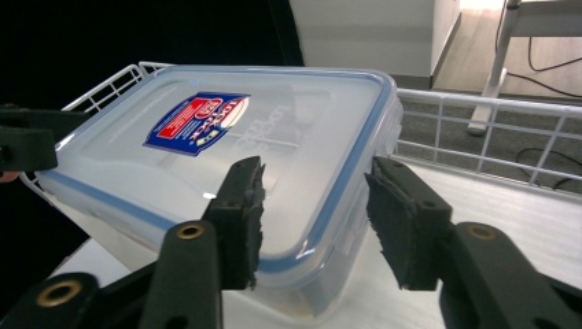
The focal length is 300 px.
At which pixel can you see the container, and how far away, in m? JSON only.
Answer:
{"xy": [227, 150], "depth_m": 0.156}

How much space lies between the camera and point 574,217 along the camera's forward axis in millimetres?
149

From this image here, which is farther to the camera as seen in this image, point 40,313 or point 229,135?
point 229,135

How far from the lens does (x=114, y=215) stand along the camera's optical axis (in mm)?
145

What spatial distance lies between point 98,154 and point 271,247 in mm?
141

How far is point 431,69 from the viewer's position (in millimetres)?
1523

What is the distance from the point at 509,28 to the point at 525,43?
536 mm

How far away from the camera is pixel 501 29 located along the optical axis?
4.133ft

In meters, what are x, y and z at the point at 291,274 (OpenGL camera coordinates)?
(0.000, -0.039, -0.104)

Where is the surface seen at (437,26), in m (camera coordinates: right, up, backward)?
(0.710, 0.666, -1.435)

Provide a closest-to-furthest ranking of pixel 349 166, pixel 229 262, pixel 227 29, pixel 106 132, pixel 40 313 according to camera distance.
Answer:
pixel 40 313 < pixel 229 262 < pixel 349 166 < pixel 106 132 < pixel 227 29

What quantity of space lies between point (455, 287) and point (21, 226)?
55.27 inches

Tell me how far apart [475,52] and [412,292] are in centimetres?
194.8

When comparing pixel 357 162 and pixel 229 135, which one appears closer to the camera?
pixel 357 162

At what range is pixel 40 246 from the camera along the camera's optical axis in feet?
3.659

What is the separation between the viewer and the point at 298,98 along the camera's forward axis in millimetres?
172

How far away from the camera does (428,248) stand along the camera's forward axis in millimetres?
74

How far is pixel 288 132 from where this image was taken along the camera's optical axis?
153 mm
